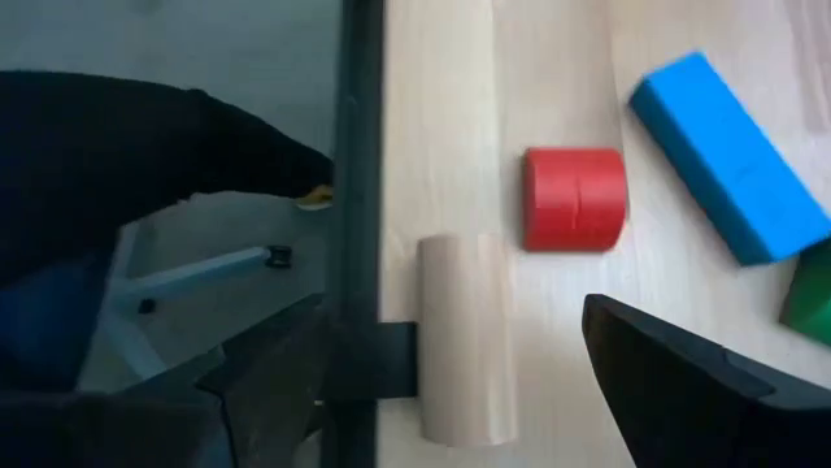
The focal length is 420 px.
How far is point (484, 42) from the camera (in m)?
0.169
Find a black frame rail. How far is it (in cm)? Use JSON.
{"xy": [357, 195], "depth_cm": 15.8}
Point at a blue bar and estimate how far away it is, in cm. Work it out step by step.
Location: (727, 155)
Endpoints: (659, 68), (794, 254)
Apparent span = sqrt((794 - 659)**2 + (254 - 68)**2) = 230 px
True span ~ 7.4 cm
Depth = focal length * true span / apparent span = 420 * 7.4 / 230 = 13.5 cm
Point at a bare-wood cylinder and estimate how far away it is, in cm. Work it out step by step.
Location: (462, 339)
Endpoints: (418, 342), (511, 339)
Apparent span = sqrt((511 - 418)**2 + (342 - 339)**2) = 93 px
True span ~ 2.9 cm
Depth = focal length * true span / apparent span = 420 * 2.9 / 93 = 13.1 cm
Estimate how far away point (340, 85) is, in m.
0.170
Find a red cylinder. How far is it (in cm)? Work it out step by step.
Location: (575, 196)
Endpoints: (574, 148), (574, 251)
Apparent span = 251 - 148 = 103 px
True span ~ 3.4 cm
Depth = focal length * true span / apparent span = 420 * 3.4 / 103 = 13.9 cm
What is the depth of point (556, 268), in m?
0.148
